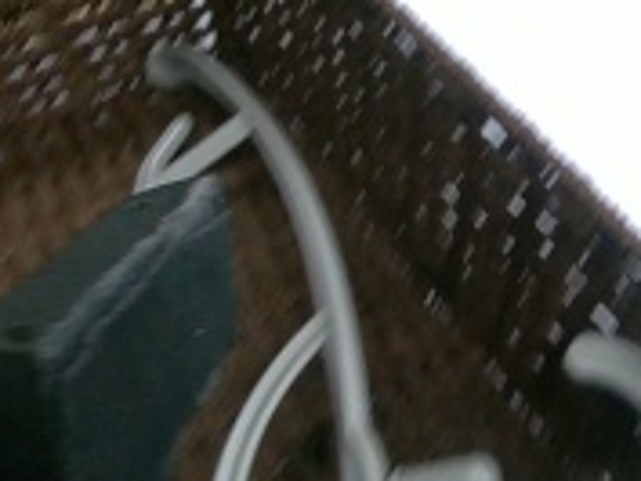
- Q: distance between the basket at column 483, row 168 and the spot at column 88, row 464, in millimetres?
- 175 mm
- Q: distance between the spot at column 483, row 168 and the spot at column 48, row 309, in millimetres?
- 174 mm
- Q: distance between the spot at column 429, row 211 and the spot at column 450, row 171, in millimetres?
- 29 mm
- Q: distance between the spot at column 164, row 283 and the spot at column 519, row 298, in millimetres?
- 181 mm
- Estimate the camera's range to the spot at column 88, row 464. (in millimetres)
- 71 mm
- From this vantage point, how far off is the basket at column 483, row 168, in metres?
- 0.228 m
